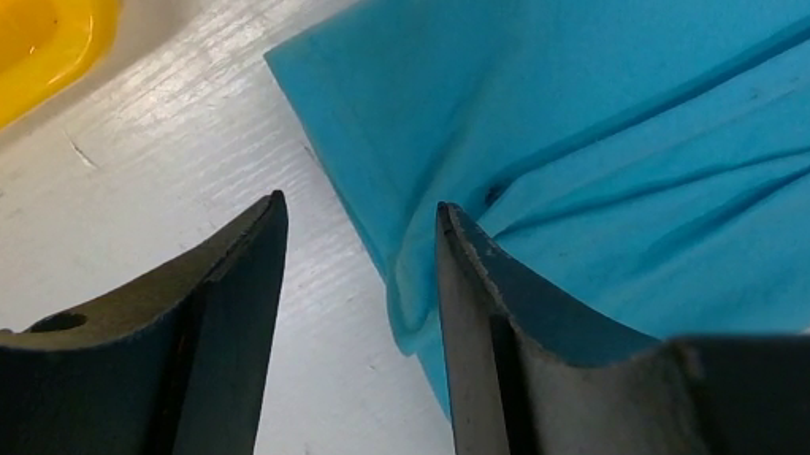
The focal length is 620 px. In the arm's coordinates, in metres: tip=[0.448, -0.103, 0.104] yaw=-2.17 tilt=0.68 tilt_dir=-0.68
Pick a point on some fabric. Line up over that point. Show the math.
Fabric: at (642, 76)
Going straight down, the gripper lands at: (356, 143)
Gap right in the picture ≈ 0.108 m
Gap up in the picture ≈ 0.024 m
Picture right, in the arm's axes = (cos(yaw), sin(yaw)) = (cos(-2.17), sin(-2.17)) = (-0.564, -0.826)
Picture up, in the arm's axes = (-sin(yaw), cos(yaw)) = (0.826, -0.564)
Move = gap right * picture right + gap up * picture up = 0.108 * (-0.564, -0.826) + 0.024 * (0.826, -0.564) = (-0.041, -0.103) m
Target = tip + move = (0.448, -0.103) + (-0.041, -0.103) = (0.407, -0.206) m
Length of the move = sqrt((-0.041)^2 + (-0.103)^2) = 0.111 m
Lined up before the move (within 0.02 m)? 0.111 >= 0.02, so no
